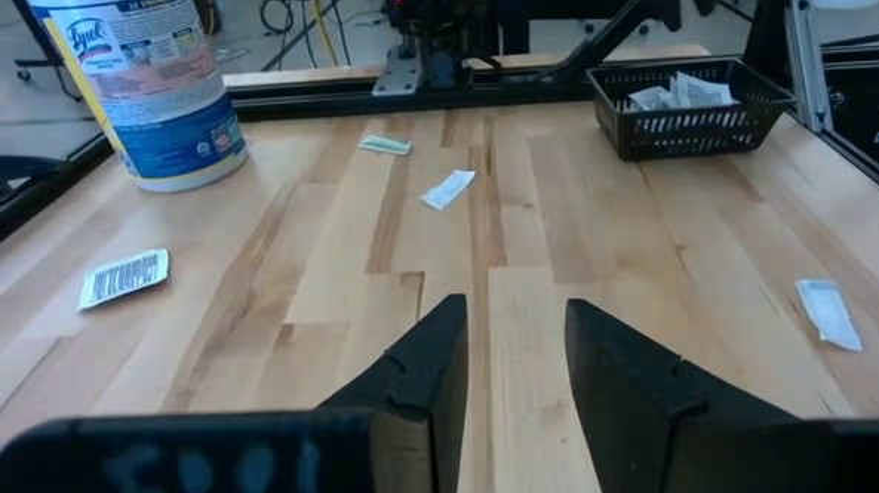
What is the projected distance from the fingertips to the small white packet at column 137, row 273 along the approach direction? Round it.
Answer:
~9 in
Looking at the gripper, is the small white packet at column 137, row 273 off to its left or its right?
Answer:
Left
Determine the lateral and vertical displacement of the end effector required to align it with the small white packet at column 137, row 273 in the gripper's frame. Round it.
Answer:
Left: 10 in, then down: 4 in
